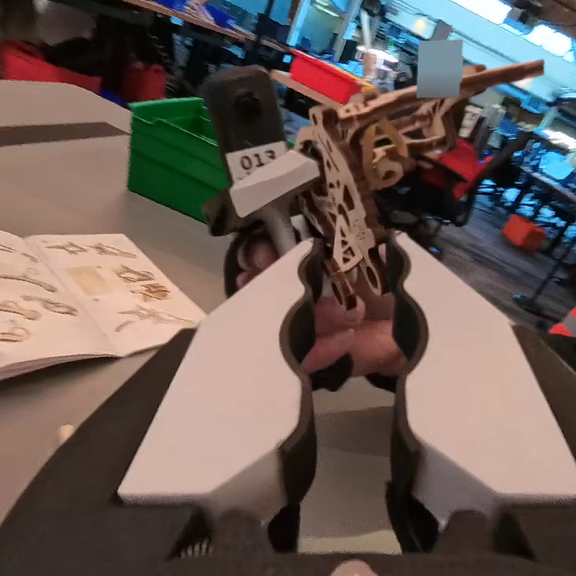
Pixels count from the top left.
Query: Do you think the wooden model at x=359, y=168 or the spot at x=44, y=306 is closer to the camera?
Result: The wooden model at x=359, y=168 is closest.
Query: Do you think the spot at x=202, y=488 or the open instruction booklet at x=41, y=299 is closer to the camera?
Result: The spot at x=202, y=488 is closest.
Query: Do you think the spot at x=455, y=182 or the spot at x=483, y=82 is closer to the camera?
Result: The spot at x=483, y=82 is closest.
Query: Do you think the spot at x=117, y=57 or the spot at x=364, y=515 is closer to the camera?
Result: The spot at x=364, y=515 is closest.
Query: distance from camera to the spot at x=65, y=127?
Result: The camera is 68.6 cm from the spot at x=65, y=127.
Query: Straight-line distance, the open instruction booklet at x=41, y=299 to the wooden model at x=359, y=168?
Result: Around 29.4 cm, point to point.
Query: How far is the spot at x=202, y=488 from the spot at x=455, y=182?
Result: Just about 262.1 cm.
